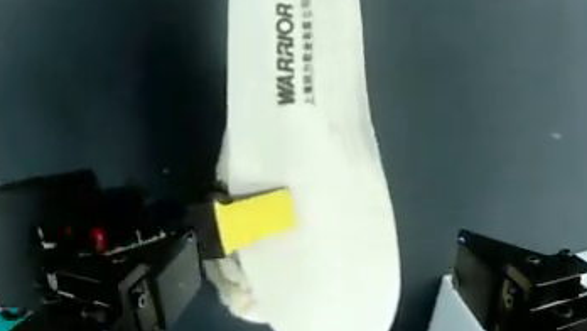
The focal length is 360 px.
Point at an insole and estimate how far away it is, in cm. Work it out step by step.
Pixel: (306, 122)
Edge pixels: (223, 144), (376, 144)
Size in the image = 376 - 223 = 153 px
True size ~ 7.5 cm
Distance = focal length * true size / size in the image = 360 * 7.5 / 153 = 17.6 cm
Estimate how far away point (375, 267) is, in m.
0.178
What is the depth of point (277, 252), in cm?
17.0
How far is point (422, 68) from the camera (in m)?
0.348
